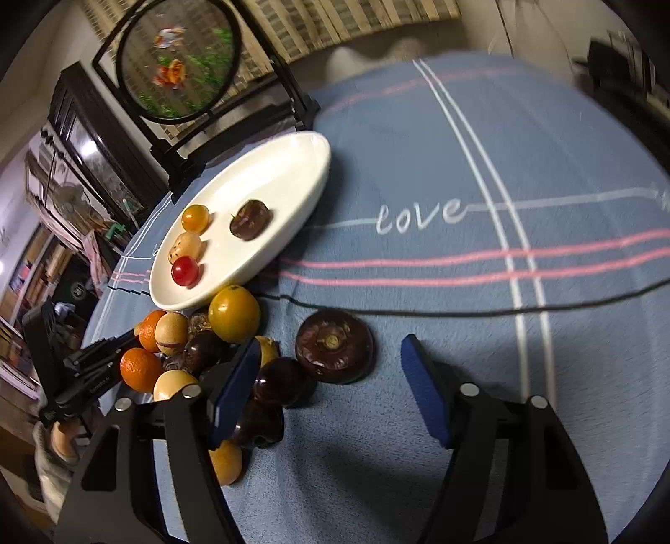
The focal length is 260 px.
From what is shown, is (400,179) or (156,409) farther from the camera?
(400,179)

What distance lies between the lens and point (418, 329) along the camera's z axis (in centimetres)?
12.7

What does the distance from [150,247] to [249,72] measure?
76.7cm

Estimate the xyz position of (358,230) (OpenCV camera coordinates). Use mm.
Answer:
(20, -32, 189)

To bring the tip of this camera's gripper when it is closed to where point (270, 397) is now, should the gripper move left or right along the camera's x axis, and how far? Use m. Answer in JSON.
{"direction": "left", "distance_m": 0.033}

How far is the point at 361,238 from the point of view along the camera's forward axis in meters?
0.18

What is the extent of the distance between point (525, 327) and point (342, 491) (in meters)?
0.12

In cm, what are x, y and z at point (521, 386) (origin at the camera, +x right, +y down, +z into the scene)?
(8.5, 5.1, 8.4)

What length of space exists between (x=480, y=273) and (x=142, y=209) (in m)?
1.85

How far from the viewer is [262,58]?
653 millimetres

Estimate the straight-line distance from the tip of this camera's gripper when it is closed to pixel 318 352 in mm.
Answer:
10

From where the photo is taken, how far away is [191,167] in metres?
0.50

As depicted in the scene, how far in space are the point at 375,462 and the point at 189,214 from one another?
330mm

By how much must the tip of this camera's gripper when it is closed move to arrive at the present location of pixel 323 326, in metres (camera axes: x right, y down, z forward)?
(-0.006, -0.009, 0.005)

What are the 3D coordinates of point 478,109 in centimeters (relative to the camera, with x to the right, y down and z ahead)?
(15.7, -17.6, 20.2)

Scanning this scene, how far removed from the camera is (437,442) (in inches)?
3.55

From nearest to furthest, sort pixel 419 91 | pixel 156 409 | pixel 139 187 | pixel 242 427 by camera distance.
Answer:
pixel 156 409 → pixel 242 427 → pixel 419 91 → pixel 139 187

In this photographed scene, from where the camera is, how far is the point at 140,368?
6.78 inches

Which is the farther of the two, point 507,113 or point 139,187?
point 139,187

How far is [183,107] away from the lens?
373 millimetres

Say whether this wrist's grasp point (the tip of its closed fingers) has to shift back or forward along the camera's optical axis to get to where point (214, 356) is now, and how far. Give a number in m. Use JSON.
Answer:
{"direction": "forward", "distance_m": 0.025}

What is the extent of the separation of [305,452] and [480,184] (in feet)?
0.67

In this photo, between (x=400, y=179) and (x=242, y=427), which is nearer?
(x=242, y=427)

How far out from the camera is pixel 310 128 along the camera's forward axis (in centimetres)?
36.5

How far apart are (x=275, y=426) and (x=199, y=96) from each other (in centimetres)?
53.7

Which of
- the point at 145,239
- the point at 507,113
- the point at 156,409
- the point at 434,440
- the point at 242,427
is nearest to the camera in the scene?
the point at 156,409

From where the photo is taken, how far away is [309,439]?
116mm
